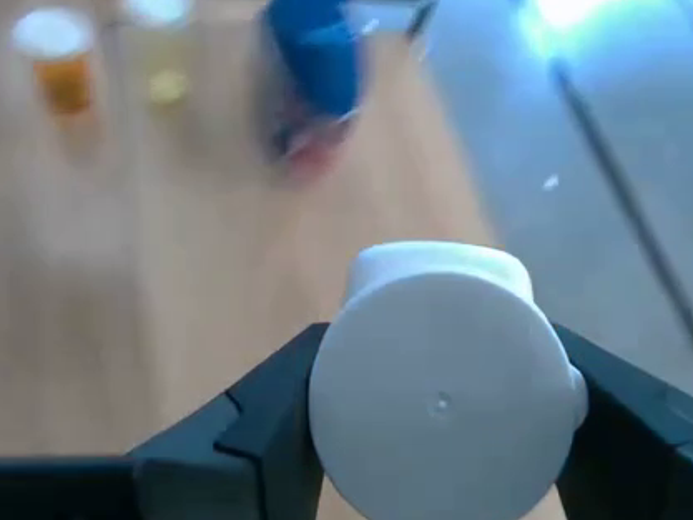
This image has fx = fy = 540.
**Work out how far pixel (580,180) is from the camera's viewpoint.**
1.772 meters

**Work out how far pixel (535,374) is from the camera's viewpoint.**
0.076 meters

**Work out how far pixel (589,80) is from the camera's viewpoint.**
2.016 meters

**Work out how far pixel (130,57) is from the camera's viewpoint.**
0.306 meters

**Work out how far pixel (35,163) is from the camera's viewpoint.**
0.423 meters

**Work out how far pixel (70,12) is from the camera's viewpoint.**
0.493 meters

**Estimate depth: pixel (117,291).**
0.396 meters

